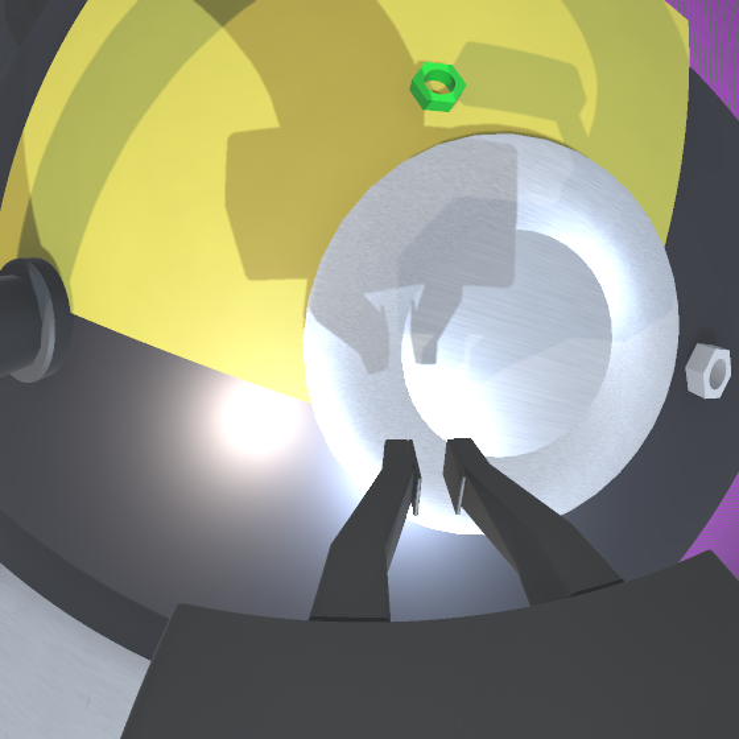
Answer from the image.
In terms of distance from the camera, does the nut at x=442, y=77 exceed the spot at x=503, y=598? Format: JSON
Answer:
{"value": false}
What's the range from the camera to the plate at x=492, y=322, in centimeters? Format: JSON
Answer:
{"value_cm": 19.3}
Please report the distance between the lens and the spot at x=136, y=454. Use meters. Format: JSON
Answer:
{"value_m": 0.217}
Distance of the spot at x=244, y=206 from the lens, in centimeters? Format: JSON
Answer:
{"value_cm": 17.8}
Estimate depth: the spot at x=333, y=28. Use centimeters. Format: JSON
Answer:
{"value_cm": 14.8}
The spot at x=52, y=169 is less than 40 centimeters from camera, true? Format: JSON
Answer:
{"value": true}
